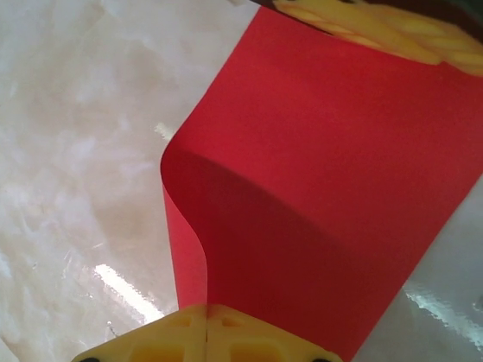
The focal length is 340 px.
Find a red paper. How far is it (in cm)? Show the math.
Position in the image: (328, 155)
Endpoints: (172, 139), (440, 227)
Apparent size = √((440 − 172)² + (227 − 139)²) = 282 px
Actual size ≈ 9.9 cm
Distance from the camera = focal length × actual size ÷ apparent size = 340 × 9.9 ÷ 282 = 11.9 cm
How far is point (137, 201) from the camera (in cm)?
14.1
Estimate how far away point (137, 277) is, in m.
0.138
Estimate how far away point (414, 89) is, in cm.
11.0
